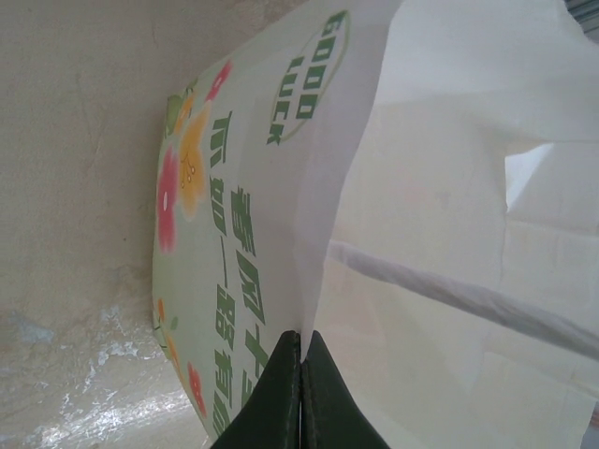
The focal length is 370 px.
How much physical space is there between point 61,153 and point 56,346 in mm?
150

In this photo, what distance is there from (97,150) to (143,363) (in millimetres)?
185

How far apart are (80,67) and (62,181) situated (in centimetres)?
9.2

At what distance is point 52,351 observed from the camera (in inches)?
11.01

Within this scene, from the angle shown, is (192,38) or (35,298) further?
(192,38)

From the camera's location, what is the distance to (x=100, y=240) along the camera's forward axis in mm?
296

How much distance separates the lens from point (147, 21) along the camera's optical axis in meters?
0.31

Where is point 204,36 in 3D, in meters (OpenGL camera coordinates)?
(-0.085, 0.173, -0.339)

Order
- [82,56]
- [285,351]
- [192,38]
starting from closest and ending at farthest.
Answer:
1. [285,351]
2. [82,56]
3. [192,38]

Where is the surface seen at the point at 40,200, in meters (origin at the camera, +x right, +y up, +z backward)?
(-0.194, 0.016, -0.274)

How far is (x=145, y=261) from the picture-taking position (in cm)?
31.4

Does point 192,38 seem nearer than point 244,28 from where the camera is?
Yes

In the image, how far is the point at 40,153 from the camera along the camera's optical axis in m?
0.27

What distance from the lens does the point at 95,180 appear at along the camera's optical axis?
29.4cm

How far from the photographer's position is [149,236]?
12.43 inches

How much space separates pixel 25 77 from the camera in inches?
10.58

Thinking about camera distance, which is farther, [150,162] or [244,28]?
[244,28]

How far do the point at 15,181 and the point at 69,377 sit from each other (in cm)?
15.7

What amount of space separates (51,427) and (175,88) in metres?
0.29

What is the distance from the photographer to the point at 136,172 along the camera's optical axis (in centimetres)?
31.0

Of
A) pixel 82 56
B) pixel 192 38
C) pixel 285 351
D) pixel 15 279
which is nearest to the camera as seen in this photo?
pixel 285 351

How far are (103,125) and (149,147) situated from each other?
0.126ft

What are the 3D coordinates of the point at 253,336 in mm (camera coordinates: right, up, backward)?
(-14, -36, -116)
